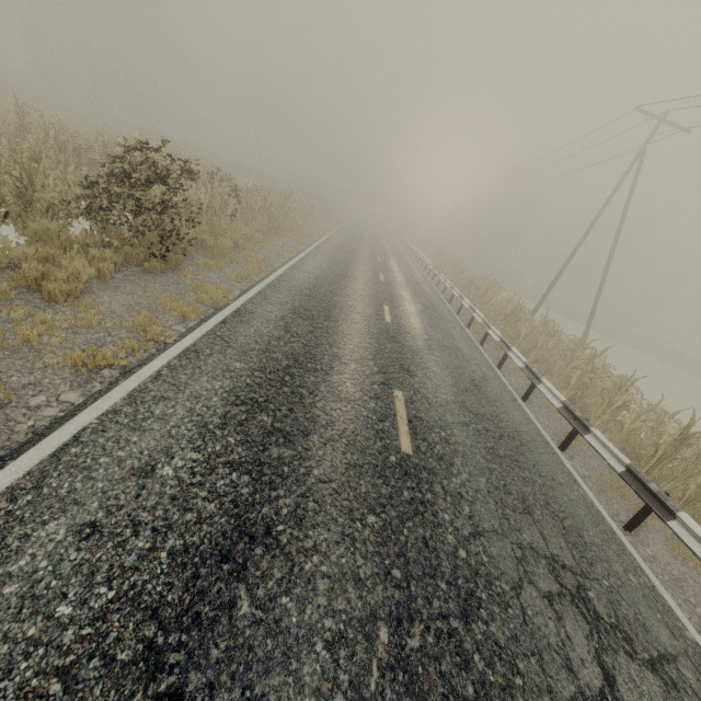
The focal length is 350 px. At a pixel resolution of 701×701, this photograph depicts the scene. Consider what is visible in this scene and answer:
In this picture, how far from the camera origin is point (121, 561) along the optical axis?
8.27ft

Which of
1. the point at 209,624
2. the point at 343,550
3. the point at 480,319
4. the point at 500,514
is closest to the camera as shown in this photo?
the point at 209,624

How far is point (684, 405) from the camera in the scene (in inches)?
874

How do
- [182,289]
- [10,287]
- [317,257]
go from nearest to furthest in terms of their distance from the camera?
[10,287] < [182,289] < [317,257]

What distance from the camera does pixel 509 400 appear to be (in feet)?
28.3

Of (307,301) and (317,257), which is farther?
(317,257)

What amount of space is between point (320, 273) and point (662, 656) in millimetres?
11710

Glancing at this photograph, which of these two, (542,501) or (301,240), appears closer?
(542,501)

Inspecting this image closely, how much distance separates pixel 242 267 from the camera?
1042cm

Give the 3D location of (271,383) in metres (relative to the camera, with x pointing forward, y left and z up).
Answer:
(5.21, 1.18, -0.50)

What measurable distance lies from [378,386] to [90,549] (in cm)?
460

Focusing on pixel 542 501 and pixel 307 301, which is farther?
pixel 307 301

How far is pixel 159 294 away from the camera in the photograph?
6.97m

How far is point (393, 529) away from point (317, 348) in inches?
154

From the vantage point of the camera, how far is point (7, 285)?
5047mm

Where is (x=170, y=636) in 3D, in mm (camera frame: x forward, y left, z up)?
(2238, 1151, -1829)

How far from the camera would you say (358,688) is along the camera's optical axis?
7.69 feet

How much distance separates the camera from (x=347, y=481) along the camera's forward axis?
13.1 feet
